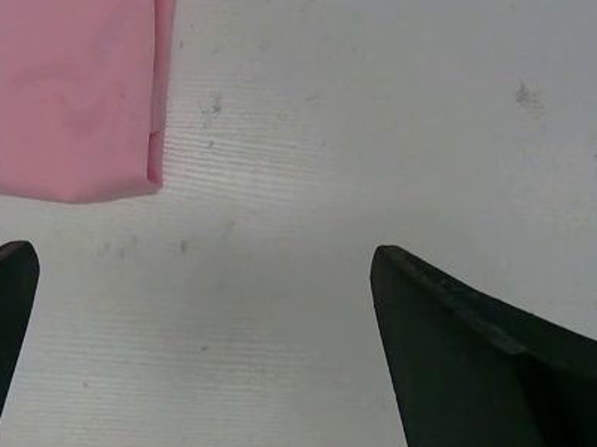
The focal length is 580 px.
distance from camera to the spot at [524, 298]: 381 mm
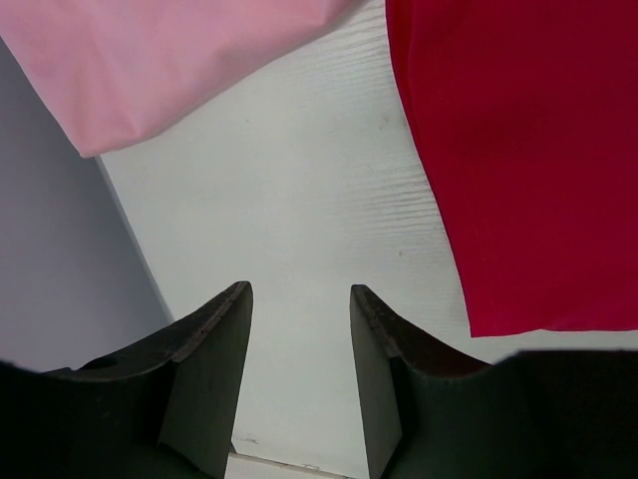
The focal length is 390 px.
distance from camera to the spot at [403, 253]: 248 mm
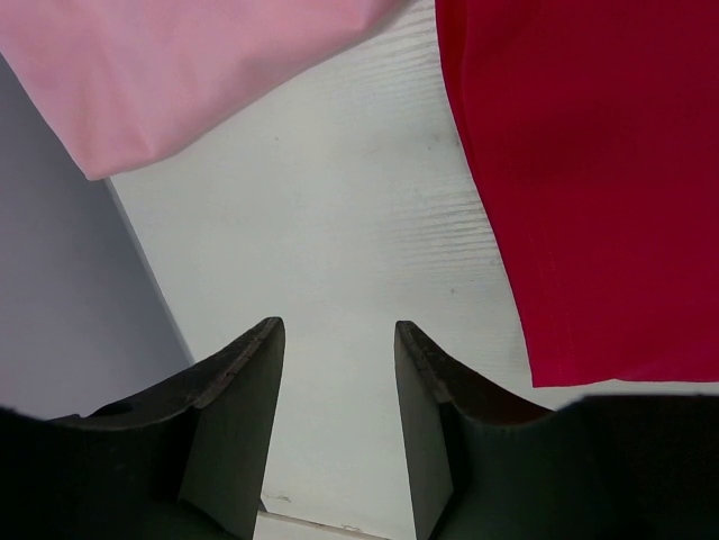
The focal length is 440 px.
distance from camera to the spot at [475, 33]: 168 mm
